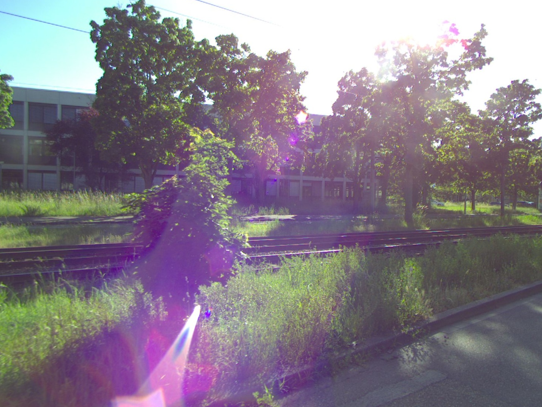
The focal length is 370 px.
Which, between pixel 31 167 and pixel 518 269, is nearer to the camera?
pixel 518 269

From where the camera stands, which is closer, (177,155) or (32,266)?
(32,266)

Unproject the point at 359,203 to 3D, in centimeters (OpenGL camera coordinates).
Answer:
(956, -1, -4009)

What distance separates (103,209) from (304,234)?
586 inches

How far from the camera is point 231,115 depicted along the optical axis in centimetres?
1394

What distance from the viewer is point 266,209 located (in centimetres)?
3143

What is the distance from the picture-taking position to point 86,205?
23169 millimetres

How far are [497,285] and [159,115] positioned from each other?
39.6 feet

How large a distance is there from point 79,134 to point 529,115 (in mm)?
41431

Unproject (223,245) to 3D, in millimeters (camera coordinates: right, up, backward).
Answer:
(-479, -409, -3676)

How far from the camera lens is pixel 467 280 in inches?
248

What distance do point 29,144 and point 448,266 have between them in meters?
50.8

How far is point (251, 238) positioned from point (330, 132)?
2460 centimetres

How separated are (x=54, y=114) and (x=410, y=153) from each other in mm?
42538

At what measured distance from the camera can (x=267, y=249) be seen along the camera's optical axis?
1096cm

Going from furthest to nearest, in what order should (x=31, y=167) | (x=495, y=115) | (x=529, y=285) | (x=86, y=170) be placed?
(x=31, y=167) > (x=86, y=170) > (x=495, y=115) > (x=529, y=285)

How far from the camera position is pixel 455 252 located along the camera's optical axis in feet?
20.8

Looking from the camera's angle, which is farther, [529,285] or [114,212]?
[114,212]

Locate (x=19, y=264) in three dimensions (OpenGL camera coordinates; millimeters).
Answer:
(-5712, -1318, -8173)

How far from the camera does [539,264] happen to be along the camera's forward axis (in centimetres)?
764

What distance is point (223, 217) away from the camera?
12.7 ft

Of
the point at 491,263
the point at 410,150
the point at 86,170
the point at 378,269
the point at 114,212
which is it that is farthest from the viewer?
the point at 86,170

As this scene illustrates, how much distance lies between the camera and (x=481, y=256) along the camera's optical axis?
7227 mm
